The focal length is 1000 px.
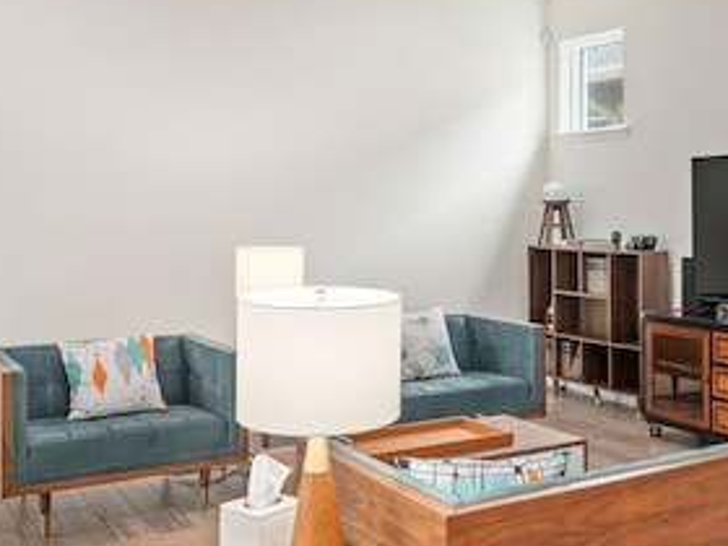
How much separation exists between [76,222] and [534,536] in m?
4.27

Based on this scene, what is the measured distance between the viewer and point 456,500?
2.25 m

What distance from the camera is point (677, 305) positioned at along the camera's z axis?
622 centimetres

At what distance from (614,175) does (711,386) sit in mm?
2006

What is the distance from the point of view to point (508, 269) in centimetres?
736

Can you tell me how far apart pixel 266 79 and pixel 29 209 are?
159 centimetres

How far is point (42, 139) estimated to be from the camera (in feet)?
19.1

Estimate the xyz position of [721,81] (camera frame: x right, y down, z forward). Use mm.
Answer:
(2161, -1157, 5779)

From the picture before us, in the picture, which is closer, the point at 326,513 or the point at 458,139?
the point at 326,513

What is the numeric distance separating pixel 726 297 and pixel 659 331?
0.44 meters

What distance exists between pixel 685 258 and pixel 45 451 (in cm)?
380

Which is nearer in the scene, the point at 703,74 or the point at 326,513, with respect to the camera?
the point at 326,513

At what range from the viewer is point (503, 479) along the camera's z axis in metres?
2.44

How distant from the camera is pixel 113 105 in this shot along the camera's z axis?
598cm

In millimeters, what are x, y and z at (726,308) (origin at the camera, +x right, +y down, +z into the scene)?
(2092, 206, 5561)

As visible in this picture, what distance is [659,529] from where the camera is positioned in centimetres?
241

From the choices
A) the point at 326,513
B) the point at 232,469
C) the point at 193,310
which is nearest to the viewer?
the point at 326,513

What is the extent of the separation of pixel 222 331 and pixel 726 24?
358 centimetres

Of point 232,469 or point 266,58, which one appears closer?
point 232,469

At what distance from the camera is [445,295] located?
7.09m

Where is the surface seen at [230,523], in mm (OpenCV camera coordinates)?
(-307, 591, 2460)

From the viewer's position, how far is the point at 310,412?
6.98ft

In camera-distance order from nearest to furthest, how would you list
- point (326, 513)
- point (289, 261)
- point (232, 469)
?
point (326, 513) < point (289, 261) < point (232, 469)
